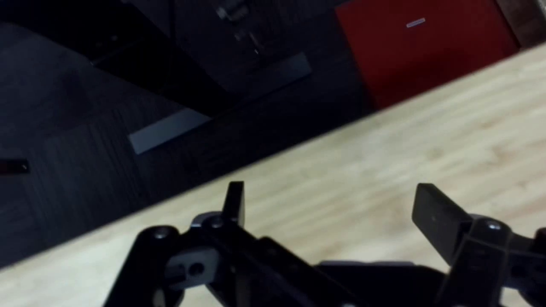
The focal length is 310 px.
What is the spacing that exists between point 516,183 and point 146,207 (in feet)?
3.535

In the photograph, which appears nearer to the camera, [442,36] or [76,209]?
[442,36]

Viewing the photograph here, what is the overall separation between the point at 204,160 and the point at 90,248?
2.738 ft

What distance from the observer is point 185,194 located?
23.3 centimetres

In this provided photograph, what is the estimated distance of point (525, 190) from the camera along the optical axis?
212 millimetres

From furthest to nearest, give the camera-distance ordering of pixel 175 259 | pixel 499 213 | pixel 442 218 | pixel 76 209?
pixel 76 209 → pixel 499 213 → pixel 442 218 → pixel 175 259

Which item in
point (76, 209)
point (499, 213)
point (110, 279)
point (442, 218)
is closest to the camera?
point (442, 218)

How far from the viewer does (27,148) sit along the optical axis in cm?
113.3

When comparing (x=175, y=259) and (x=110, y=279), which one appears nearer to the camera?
(x=175, y=259)

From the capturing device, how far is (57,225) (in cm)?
112.2

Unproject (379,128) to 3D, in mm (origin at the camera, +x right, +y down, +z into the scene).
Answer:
(73, -19, 218)

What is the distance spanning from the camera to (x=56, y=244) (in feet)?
3.678

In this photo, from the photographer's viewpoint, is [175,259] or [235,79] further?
[235,79]

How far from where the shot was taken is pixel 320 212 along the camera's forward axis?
222 mm

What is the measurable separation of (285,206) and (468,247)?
0.456 feet

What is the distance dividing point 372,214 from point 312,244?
0.047m

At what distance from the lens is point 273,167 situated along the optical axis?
0.740ft

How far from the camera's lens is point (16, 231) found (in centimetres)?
114.1

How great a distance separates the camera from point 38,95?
44.34 inches

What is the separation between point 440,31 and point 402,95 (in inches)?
8.97

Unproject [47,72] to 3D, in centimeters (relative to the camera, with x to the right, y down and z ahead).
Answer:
(-81.3, -29.7, 112.2)

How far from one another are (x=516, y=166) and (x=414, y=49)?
34.62 inches

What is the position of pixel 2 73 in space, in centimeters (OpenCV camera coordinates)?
(-98.9, -29.6, 114.1)
